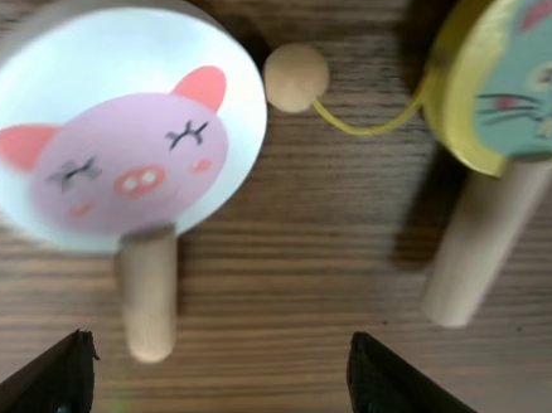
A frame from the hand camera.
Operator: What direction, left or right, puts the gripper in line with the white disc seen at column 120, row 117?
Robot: left
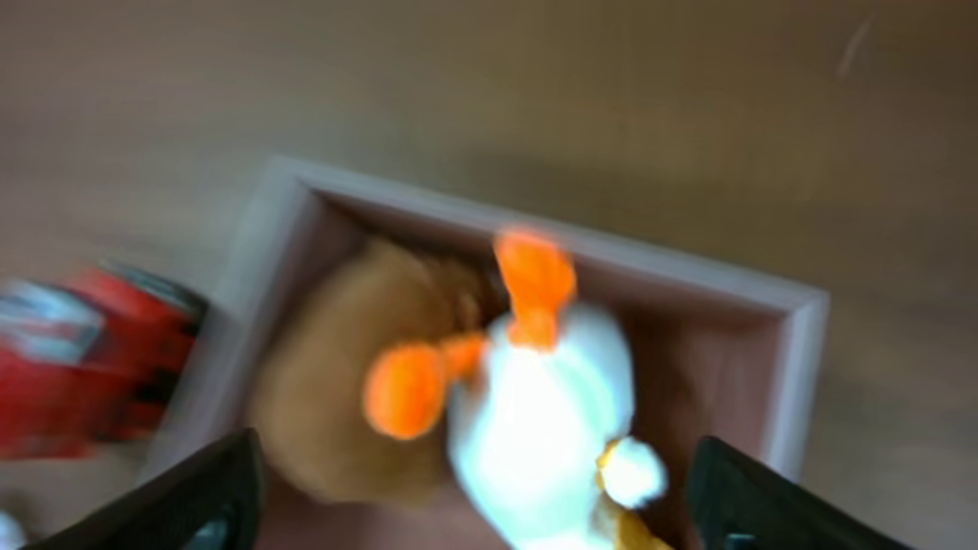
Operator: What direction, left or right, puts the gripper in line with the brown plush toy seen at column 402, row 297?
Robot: left
